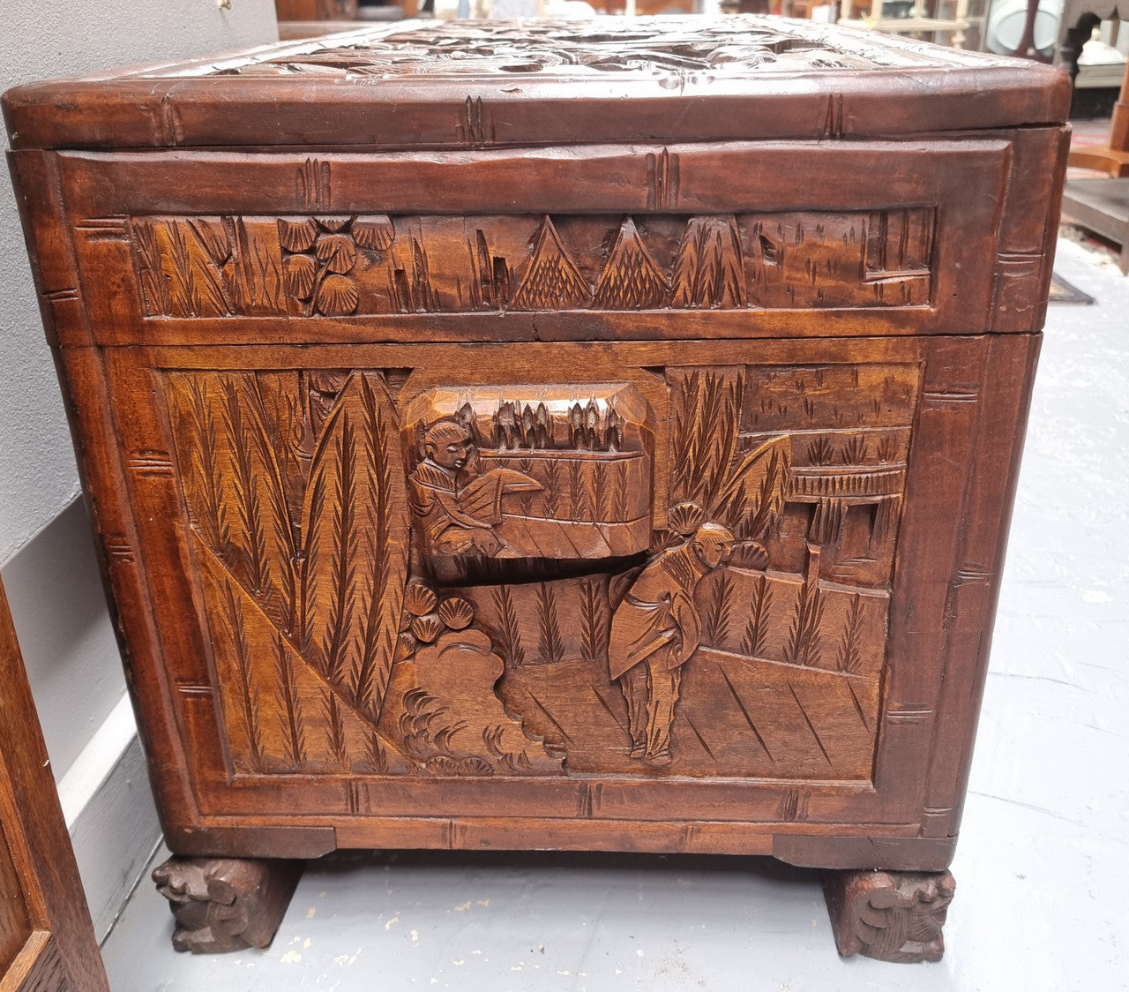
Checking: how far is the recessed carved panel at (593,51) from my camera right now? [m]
about 0.917 m
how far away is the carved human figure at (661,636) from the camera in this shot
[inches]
about 31.1 in
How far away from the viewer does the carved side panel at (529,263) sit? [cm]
about 73.0 cm
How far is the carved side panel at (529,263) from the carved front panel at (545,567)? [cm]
about 16.6 cm
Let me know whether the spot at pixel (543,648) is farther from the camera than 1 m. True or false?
false
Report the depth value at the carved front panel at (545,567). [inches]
about 31.3 in
